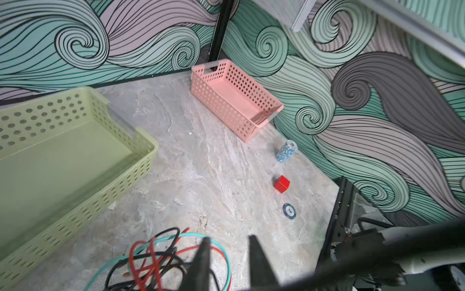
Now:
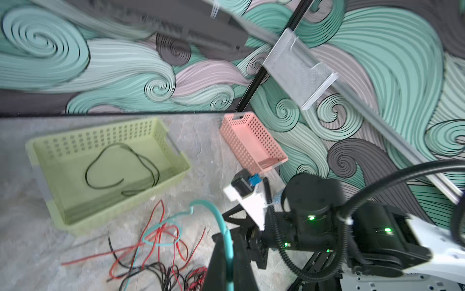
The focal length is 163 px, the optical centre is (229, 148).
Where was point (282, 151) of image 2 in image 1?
[274, 98]
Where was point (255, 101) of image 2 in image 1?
[229, 45]
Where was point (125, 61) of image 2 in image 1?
out of view
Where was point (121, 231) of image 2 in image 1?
[67, 272]
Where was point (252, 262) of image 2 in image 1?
[270, 243]
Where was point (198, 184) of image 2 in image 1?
[177, 166]
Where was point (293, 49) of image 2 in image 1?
out of view
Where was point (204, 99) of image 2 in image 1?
[160, 54]
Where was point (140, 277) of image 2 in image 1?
out of view
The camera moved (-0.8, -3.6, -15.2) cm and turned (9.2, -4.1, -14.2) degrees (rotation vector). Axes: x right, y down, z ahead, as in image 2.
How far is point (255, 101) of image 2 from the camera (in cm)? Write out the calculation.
In image 1: (229, 45)
Lens distortion: small, but non-square pixels can throw off triangulation
Estimated depth ~ 90.1 cm
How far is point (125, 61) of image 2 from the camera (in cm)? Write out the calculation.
In image 1: out of view, so can't triangulate
Estimated depth ~ 49.5 cm
